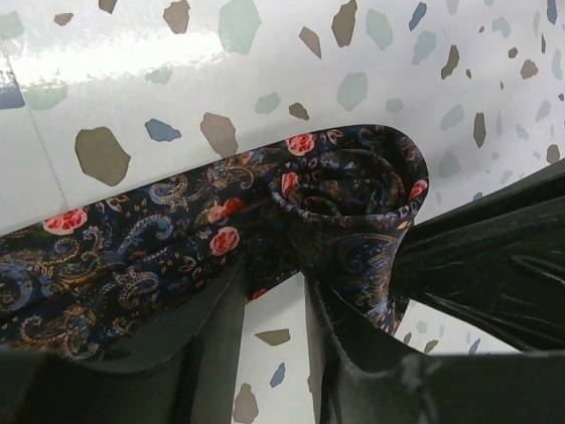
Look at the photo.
distance from the surface at [4, 20] to the surface at [42, 182] is roughly 4.4 cm
Measured from the camera, the surface at [42, 182] is 11.8 cm away.
The surface at [470, 255] has a depth from the camera of 11.4 cm.
The surface at [4, 20] is at a depth of 10.7 cm.
